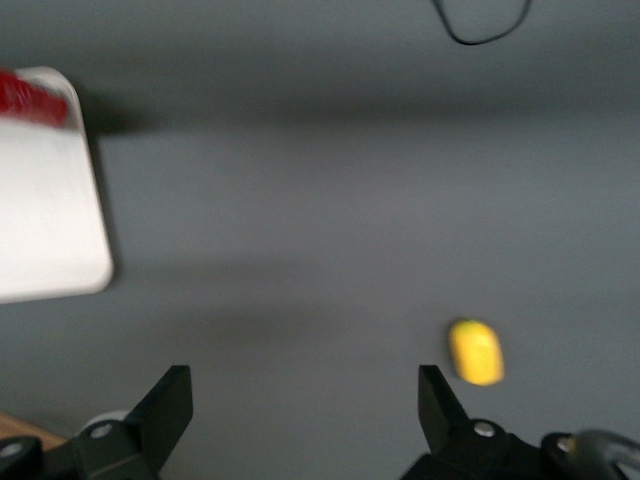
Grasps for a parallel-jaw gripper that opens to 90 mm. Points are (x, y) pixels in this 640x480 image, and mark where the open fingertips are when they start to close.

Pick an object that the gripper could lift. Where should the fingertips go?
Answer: [[444, 352], [497, 341]]

